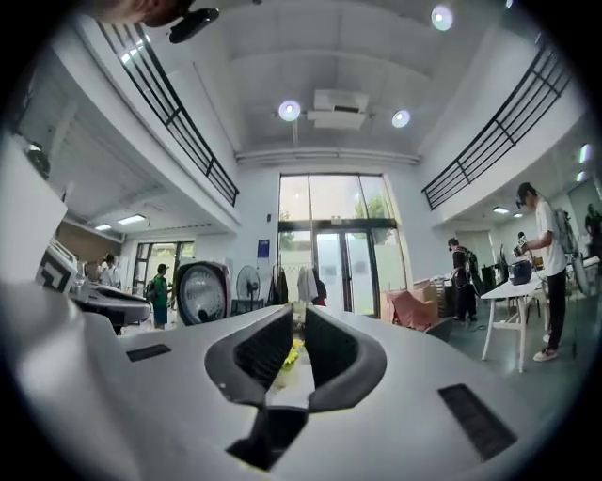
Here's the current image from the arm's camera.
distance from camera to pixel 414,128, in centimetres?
approximately 312 centimetres
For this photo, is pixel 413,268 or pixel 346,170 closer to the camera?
pixel 413,268
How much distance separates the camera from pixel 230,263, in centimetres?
approximately 324 centimetres
